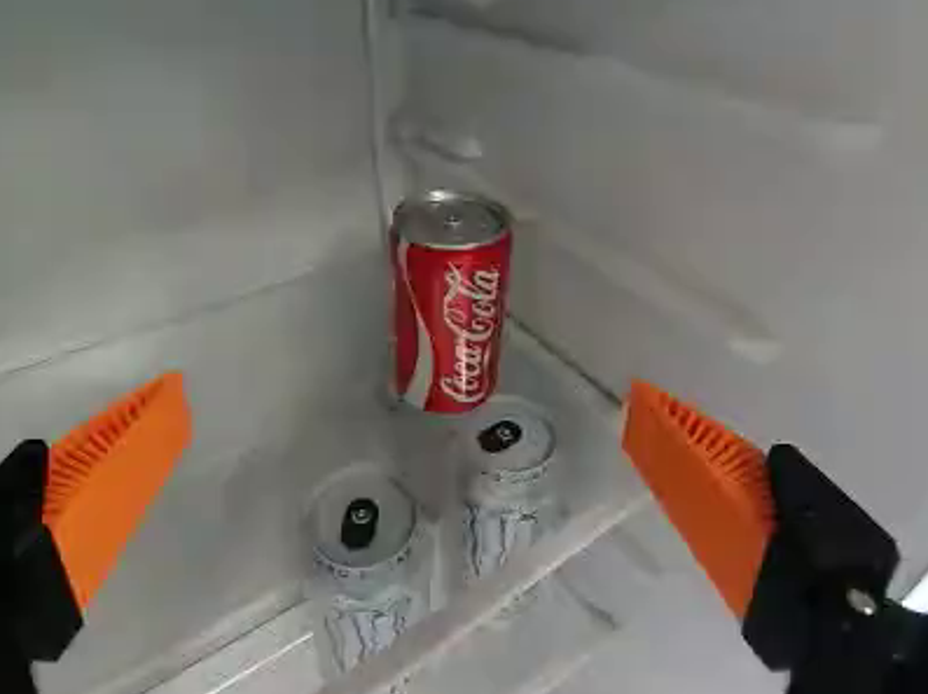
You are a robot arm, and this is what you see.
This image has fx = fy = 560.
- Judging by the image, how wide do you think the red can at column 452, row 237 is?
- 5.0 centimetres or so.
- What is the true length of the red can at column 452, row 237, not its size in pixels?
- My estimate is 11.1 centimetres.
